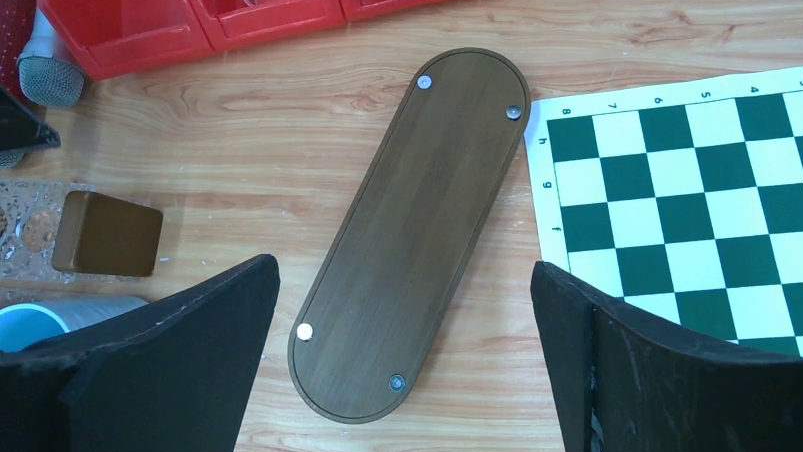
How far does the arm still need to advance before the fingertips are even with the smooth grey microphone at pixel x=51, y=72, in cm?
~25.8 cm
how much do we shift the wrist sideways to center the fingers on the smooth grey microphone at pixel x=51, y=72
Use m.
0.325 m to the left
